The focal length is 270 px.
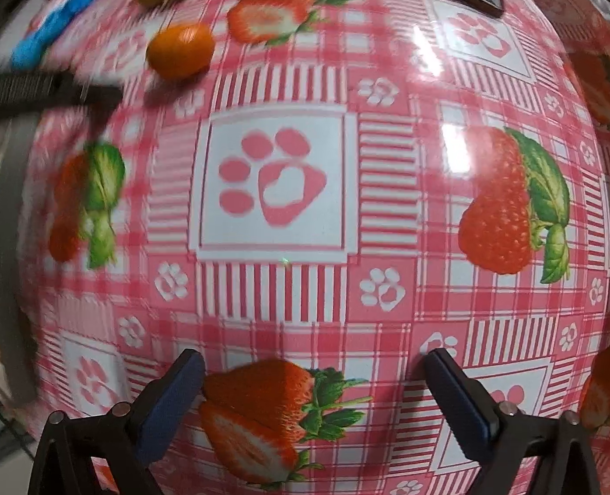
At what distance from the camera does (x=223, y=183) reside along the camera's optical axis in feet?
0.354

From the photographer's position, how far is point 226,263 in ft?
0.348

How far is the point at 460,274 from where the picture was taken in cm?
9.7

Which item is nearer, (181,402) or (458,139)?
(181,402)

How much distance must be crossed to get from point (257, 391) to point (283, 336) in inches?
1.12

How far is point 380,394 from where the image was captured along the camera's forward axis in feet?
0.321

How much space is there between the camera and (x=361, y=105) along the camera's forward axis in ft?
0.339

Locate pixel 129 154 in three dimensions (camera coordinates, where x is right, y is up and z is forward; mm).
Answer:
(-93, 52, 115)

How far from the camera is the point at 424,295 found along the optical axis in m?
0.098

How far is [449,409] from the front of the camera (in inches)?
2.79

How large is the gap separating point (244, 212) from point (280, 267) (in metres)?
0.027

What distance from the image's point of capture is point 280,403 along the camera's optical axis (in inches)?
3.94

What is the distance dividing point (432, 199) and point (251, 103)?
0.290 feet

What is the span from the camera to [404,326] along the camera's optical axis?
0.098m

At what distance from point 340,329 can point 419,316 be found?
0.033 metres

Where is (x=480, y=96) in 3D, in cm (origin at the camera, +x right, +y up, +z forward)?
(8.6, 7.9, 9.8)

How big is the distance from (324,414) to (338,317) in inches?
1.77

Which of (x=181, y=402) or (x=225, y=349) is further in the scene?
(x=225, y=349)

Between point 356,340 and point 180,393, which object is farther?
point 356,340

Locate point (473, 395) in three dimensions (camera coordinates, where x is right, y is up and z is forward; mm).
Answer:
(52, -44, 61)

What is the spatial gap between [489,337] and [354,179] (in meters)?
0.091
